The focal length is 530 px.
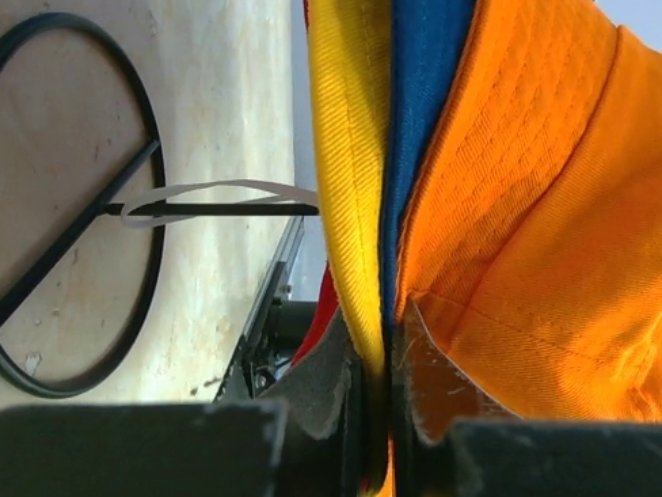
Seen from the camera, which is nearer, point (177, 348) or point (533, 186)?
point (533, 186)

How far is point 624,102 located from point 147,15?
218 millimetres

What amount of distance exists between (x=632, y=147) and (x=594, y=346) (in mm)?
67

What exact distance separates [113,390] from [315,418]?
0.680ft

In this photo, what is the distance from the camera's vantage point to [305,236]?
0.852 m

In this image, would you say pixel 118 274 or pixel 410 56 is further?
pixel 118 274

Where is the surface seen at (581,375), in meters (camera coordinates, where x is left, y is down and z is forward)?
(-0.075, 0.038, 0.153)

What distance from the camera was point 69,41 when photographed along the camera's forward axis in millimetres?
201

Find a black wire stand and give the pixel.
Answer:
(50, 207)

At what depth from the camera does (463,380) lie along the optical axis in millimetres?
87

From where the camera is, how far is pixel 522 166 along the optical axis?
150mm

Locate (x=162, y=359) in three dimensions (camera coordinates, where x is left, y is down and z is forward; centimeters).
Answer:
(9.5, 6.2, 30.7)

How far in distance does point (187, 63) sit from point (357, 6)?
0.785 feet

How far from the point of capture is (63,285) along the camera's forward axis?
206 millimetres

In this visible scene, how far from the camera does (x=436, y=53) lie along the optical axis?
119 millimetres

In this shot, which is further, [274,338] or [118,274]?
[274,338]

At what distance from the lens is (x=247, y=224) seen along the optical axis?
1.614 ft

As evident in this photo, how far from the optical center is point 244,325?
499 mm
